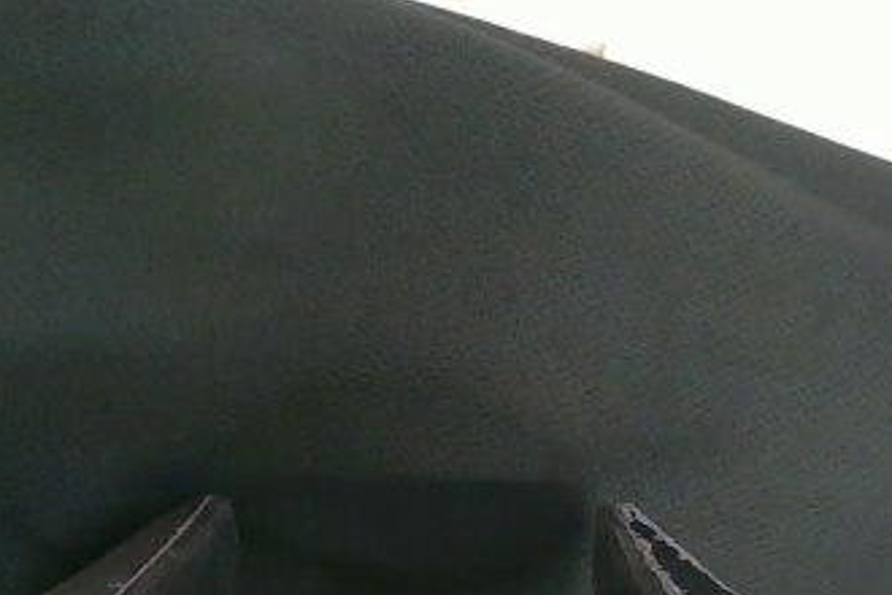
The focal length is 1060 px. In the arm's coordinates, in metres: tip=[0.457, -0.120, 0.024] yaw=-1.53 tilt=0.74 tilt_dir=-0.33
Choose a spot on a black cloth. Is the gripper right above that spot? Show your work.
Black cloth: pixel (28, 212)
Where the gripper would land: (403, 514)
Gap right in the image ~ -0.047 m
Gap up in the image ~ 0.043 m
Image right, in the arm's axes = (cos(yaw), sin(yaw)) = (cos(-1.53), sin(-1.53)) = (0.041, -0.999)
Image up, in the arm's axes = (-sin(yaw), cos(yaw)) = (0.999, 0.041)
Move = gap right * image right + gap up * image up = -0.047 * (0.041, -0.999) + 0.043 * (0.999, 0.041) = (0.041, 0.049) m
New position = tip + move = (0.457, -0.120) + (0.041, 0.049) = (0.498, -0.071) m
Distance to move = sqrt(0.041**2 + 0.049**2) = 0.064 m
Lined up (within 0.02 m)? 0.064 >= 0.02, so no
